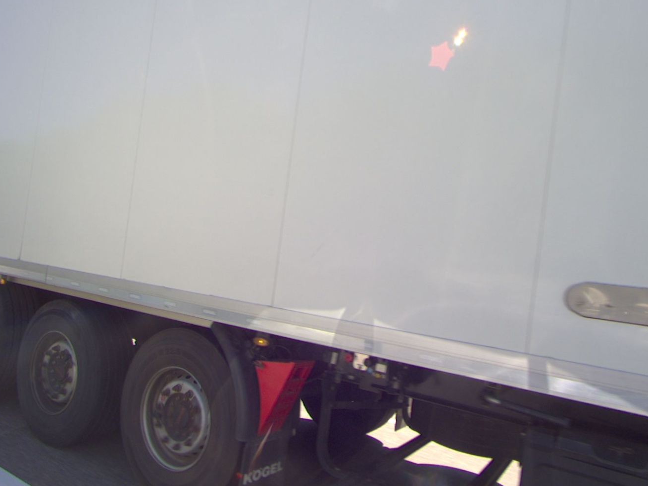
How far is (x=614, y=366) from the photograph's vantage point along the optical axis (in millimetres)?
1670

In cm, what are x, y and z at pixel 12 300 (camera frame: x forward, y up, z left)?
(400, -45, 252)

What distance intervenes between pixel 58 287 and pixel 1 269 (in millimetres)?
811

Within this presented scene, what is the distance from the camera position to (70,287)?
3.38 metres

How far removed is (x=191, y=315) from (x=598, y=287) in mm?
2015

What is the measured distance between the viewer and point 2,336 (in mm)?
3991

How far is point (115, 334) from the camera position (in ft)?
11.2

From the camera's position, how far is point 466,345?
1.94 meters

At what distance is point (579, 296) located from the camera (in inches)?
69.3

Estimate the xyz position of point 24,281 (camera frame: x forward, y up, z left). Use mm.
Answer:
(3701, -281, 2245)

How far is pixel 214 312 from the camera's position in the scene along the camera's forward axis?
8.77 ft

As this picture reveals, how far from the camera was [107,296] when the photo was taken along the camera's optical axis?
10.3 ft

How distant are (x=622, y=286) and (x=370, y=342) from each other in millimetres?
974

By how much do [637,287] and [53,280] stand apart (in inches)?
138

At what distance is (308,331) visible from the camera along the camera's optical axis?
2.36 metres

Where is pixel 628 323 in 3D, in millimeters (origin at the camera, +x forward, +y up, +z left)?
(1674, -272, -1068)
